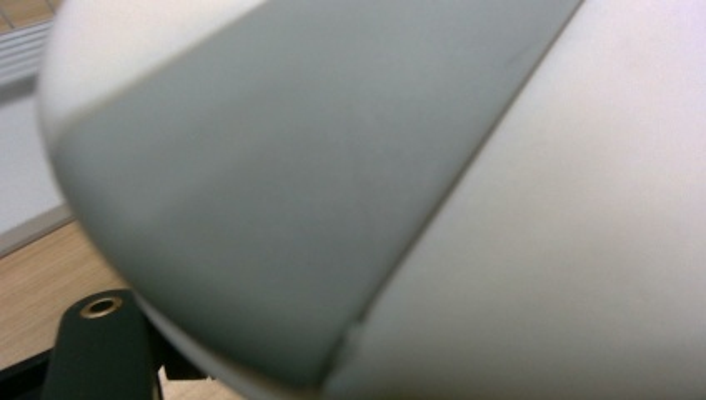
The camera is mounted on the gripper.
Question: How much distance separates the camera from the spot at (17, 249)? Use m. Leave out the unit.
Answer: 0.165

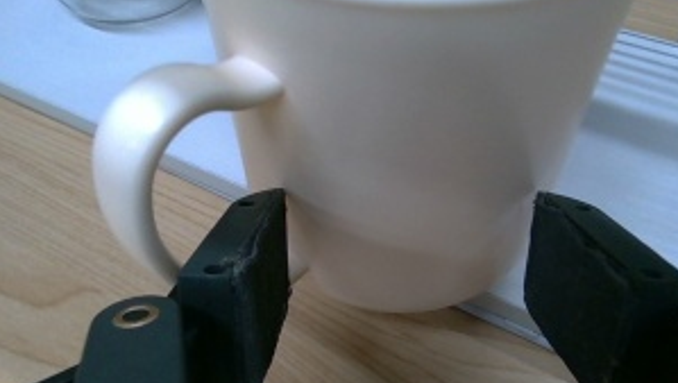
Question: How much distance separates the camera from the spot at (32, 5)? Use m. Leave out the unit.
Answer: 0.244

